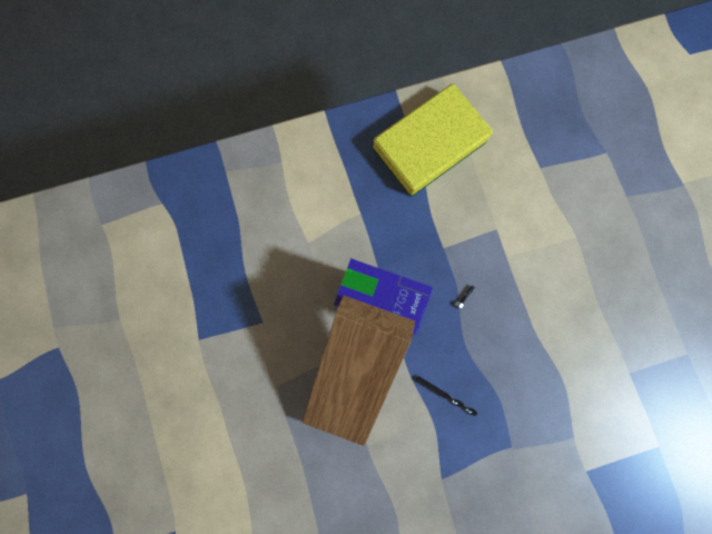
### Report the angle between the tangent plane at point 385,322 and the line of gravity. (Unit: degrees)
44

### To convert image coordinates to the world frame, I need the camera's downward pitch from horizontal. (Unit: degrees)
81

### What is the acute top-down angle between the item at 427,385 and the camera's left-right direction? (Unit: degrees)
31

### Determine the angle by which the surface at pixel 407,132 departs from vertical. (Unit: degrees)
90

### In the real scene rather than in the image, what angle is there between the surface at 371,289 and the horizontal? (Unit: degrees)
0

